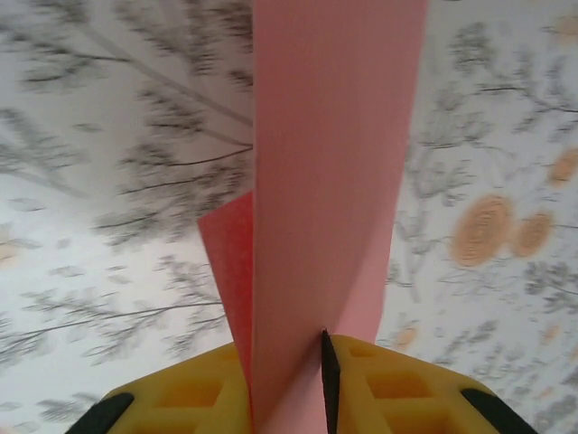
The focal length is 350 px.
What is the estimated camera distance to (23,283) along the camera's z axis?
105 millimetres

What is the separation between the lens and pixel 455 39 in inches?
4.89

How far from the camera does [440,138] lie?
140mm

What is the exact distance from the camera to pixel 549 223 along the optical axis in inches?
7.55

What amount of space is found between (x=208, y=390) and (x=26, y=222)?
0.072 metres

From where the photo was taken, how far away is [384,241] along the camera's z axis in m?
0.142

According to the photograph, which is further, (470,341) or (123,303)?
(470,341)

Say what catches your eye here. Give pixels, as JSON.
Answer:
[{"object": "paper plane", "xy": [325, 163]}]

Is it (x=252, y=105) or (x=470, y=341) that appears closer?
(x=252, y=105)

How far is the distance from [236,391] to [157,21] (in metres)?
0.090

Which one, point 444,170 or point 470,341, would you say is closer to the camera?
point 444,170

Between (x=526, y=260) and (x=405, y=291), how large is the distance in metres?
0.084

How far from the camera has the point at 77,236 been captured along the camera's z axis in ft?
0.343

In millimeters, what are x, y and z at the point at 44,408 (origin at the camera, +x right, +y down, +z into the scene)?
(-88, 68, 124)

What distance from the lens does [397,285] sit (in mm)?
166

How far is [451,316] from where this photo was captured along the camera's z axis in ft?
0.634

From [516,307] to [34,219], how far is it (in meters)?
0.248

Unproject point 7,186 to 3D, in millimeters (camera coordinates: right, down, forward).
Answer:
(-76, -8, 93)
